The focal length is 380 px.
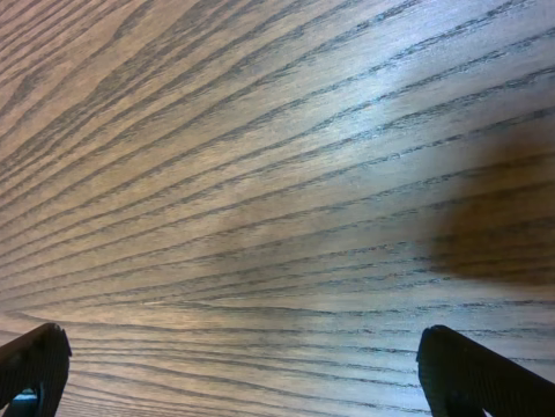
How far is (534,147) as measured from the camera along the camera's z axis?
104 mm

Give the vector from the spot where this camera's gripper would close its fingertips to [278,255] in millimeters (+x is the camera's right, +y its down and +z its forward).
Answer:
(9, -17, 45)

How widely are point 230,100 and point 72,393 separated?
19.9 cm

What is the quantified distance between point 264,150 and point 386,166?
4.1 centimetres

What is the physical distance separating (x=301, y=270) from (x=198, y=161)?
0.187ft

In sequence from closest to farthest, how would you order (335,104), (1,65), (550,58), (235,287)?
(550,58)
(335,104)
(235,287)
(1,65)

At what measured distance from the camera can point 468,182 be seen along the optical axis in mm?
111

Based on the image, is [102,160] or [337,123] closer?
[337,123]

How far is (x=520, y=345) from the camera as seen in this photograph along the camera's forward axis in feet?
0.380

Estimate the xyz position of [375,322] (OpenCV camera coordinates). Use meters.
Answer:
(0.033, 0.039, 0.131)

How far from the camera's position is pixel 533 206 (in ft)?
0.351

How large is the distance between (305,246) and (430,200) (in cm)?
4.3

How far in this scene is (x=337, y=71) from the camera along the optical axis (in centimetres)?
11.8

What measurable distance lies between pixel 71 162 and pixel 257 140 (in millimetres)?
99

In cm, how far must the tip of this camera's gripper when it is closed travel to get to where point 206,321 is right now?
7.0

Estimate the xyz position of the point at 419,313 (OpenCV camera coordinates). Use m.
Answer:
(0.045, 0.034, 0.125)

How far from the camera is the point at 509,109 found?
10.4cm

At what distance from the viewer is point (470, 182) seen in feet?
0.365

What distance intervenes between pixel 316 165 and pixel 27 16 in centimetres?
15.3

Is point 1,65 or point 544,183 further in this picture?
point 1,65

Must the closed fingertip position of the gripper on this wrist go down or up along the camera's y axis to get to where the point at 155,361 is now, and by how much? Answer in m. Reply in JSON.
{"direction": "down", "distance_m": 0.040}

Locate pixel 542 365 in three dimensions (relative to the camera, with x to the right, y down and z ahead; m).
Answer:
(0.076, 0.045, 0.115)

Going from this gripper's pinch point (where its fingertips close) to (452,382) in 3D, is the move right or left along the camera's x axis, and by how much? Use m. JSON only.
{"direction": "right", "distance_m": 0.047}

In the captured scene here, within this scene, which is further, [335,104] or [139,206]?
[139,206]

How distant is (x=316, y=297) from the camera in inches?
5.42

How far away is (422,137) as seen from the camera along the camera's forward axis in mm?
113

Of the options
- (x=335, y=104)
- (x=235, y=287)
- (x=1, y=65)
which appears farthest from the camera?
(x=1, y=65)
